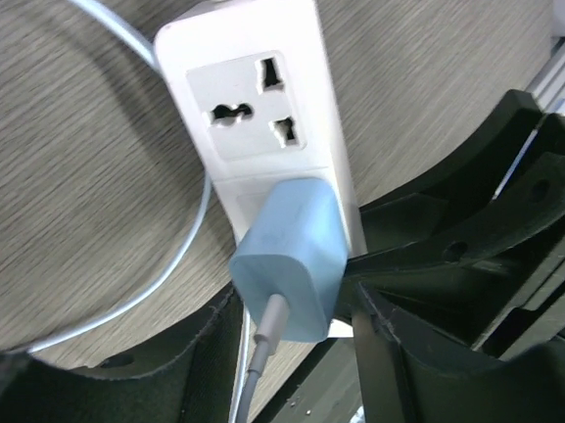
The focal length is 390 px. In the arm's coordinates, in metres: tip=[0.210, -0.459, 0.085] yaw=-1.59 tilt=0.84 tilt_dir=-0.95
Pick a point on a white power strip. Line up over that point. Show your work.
White power strip: pixel (259, 108)
Where the gripper would land: (210, 231)
Gap right in the image ≈ -0.009 m, ignoring height (the point only appears right of the landing spot because of the viewpoint)
Gap up in the image ≈ 0.064 m
Image right, in the arm's axes = (cos(yaw), sin(yaw)) = (cos(-1.59), sin(-1.59)) = (-0.019, -1.000)
Image up, in the arm's axes = (-sin(yaw), cos(yaw)) = (1.000, -0.019)
Move = gap right * image right + gap up * image up = -0.009 * (-0.019, -1.000) + 0.064 * (1.000, -0.019) = (0.064, 0.008) m
Target = tip + move = (0.210, -0.459) + (0.064, 0.008) = (0.274, -0.451) m
Length of the move = sqrt(0.064^2 + 0.008^2) = 0.064 m
Lined up to begin with (within 0.02 m)? 0.064 >= 0.02, so no
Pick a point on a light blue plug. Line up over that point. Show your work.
Light blue plug: pixel (293, 258)
Where the gripper would land: (210, 231)
Gap right in the image ≈ -0.021 m, ignoring height (the point only appears right of the landing spot because of the viewpoint)
Gap up in the image ≈ 0.026 m, ignoring height (the point only appears below the landing spot because of the viewpoint)
Image right, in the arm's axes = (cos(yaw), sin(yaw)) = (cos(-1.59), sin(-1.59)) = (-0.019, -1.000)
Image up, in the arm's axes = (-sin(yaw), cos(yaw)) = (1.000, -0.019)
Move = gap right * image right + gap up * image up = -0.021 * (-0.019, -1.000) + 0.026 * (1.000, -0.019) = (0.026, 0.021) m
Target = tip + move = (0.210, -0.459) + (0.026, 0.021) = (0.236, -0.438) m
Length of the move = sqrt(0.026^2 + 0.021^2) = 0.033 m
Lined up to begin with (within 0.02 m)? 0.033 >= 0.02, so no
